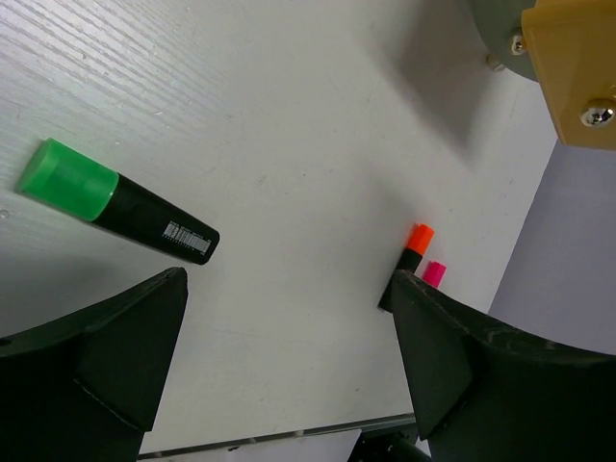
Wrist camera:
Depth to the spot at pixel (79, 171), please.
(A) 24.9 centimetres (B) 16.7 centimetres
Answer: B
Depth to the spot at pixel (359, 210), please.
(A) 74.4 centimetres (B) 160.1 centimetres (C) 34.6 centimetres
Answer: C
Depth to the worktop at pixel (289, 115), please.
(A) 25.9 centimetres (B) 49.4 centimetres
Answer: A
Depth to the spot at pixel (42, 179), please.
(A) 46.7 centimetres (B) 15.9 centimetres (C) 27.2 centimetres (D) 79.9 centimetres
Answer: B
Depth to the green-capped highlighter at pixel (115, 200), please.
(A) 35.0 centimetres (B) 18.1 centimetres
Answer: B
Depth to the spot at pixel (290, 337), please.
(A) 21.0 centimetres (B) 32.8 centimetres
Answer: B
